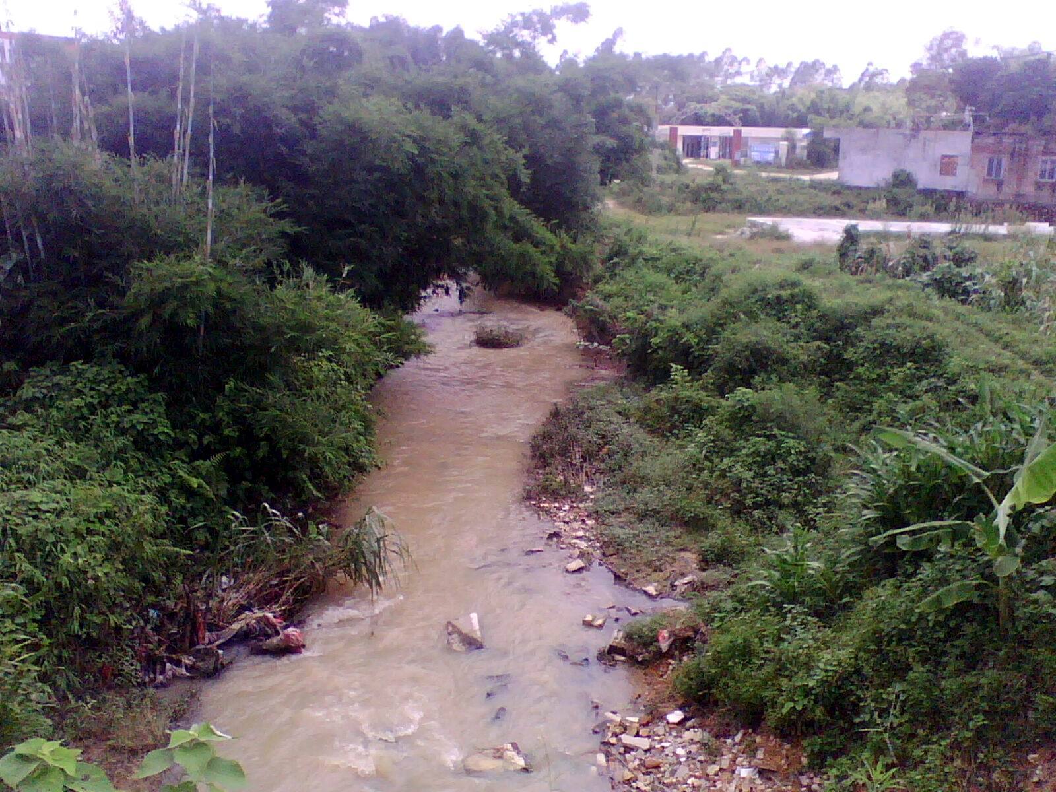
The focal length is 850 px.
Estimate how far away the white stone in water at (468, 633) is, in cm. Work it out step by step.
Edge pixels: (445, 631), (481, 631)
Physical span ≈ 26.7 cm
Span in pixels = 481 - 445 = 36 px
Distance = focal length · physical span / span in pixels = 850 · 26.7 / 36 = 630.4 cm
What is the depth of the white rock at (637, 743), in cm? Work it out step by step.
Edge pixels: (619, 738), (651, 744)
Physical span ≈ 19.4 cm
Span in pixels = √((651 - 619)² + (744 - 738)²) = 33 px
Distance = focal length · physical span / span in pixels = 850 · 19.4 / 33 = 499.7 cm
